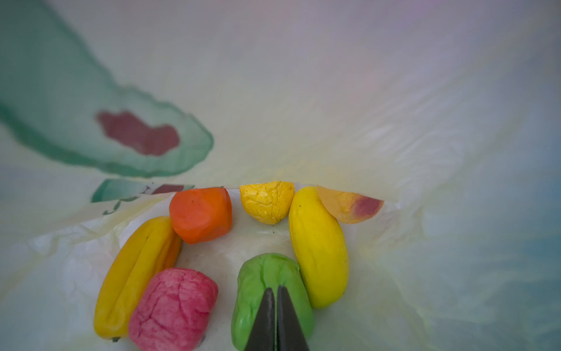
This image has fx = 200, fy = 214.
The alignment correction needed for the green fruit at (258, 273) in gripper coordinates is 1.3 cm left and 4.8 cm down.
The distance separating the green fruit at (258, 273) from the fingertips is 7.4 cm.
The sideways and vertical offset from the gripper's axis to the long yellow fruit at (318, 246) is 4.4 cm right and 4.6 cm down.
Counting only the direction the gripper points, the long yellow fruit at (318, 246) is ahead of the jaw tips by 8.2 cm.
